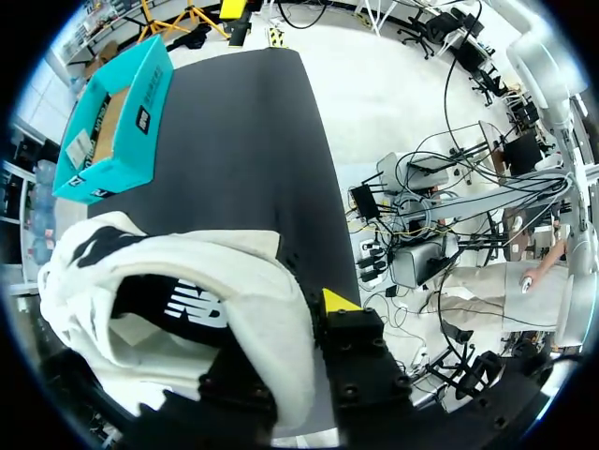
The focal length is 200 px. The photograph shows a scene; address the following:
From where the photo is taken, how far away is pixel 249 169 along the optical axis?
38.7 centimetres

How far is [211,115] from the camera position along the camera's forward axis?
0.385 metres

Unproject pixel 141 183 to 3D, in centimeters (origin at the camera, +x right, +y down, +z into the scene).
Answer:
(-37.7, -8.1, 33.0)

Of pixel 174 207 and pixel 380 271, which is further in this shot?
pixel 380 271

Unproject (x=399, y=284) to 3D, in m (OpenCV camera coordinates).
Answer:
(0.562, 0.398, 1.052)

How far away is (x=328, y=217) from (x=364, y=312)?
324 millimetres

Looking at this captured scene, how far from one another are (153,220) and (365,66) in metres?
2.062

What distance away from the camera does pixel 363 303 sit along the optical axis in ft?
3.848

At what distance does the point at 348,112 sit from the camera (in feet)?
4.255

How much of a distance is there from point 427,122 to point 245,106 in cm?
181.4

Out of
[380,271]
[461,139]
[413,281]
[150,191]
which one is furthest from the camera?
[461,139]

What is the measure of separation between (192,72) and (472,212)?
109.7 centimetres

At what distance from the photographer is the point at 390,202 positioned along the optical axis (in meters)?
1.126

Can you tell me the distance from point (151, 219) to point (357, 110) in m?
1.486

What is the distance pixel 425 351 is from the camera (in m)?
1.195

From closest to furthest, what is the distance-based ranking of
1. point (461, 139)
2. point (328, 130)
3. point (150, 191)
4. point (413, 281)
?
point (150, 191) → point (413, 281) → point (328, 130) → point (461, 139)

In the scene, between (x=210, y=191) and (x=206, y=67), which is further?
(x=206, y=67)

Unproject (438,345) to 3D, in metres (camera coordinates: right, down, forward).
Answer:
(1.247, 1.196, 1.251)

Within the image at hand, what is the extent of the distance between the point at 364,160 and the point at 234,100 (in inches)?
40.42

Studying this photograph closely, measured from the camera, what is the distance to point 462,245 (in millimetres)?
927

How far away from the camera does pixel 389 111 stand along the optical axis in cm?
138.4

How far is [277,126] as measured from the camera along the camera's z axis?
409mm
